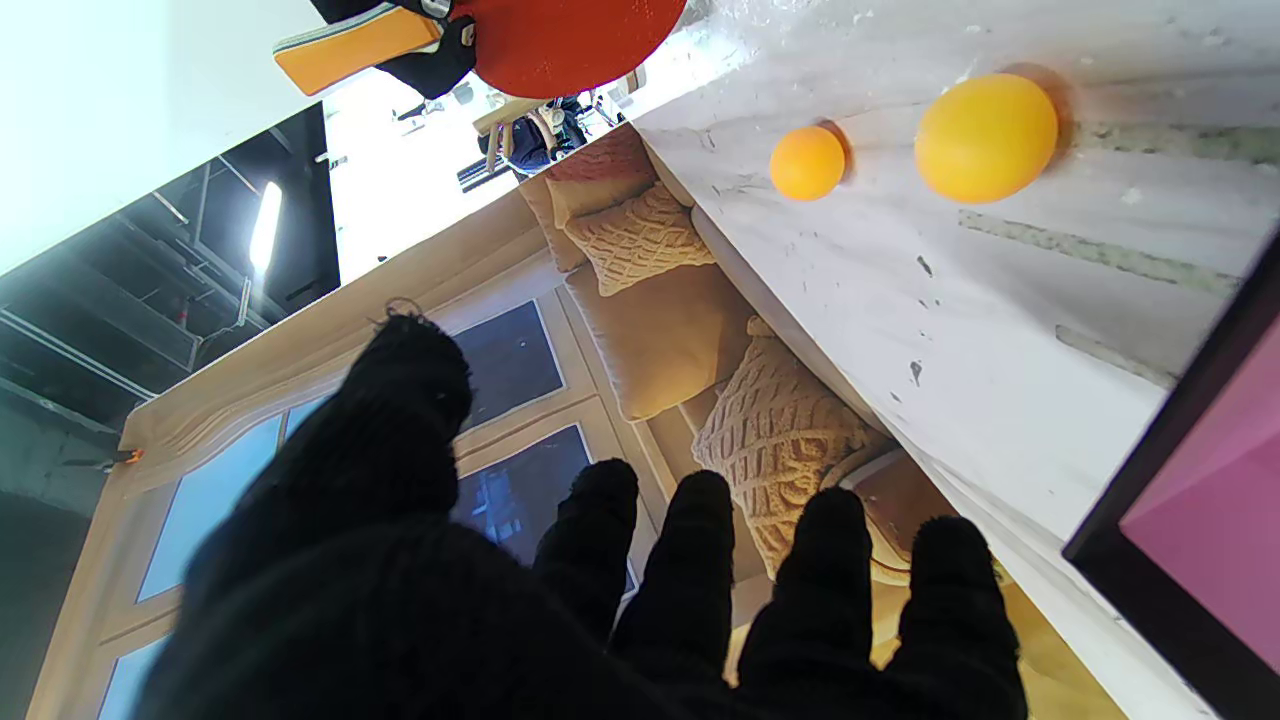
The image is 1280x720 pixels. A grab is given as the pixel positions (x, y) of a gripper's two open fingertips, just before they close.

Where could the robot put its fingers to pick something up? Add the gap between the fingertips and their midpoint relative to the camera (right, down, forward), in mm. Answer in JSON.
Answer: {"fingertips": [[943, 73], [1048, 214]], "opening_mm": 61, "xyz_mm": [122, -76, 185]}

